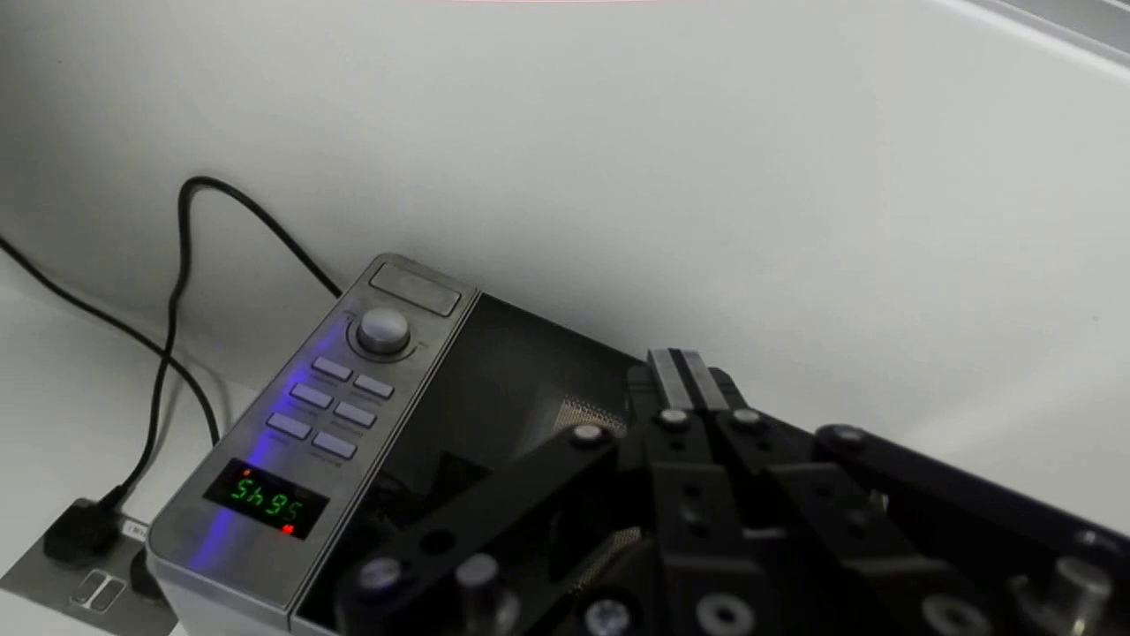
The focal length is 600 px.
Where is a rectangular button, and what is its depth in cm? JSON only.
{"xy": [288, 425], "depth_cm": 33.4}
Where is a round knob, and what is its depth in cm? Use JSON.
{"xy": [382, 329], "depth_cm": 37.8}
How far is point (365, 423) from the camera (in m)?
0.346
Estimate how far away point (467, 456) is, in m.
0.356
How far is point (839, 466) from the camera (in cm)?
10.3
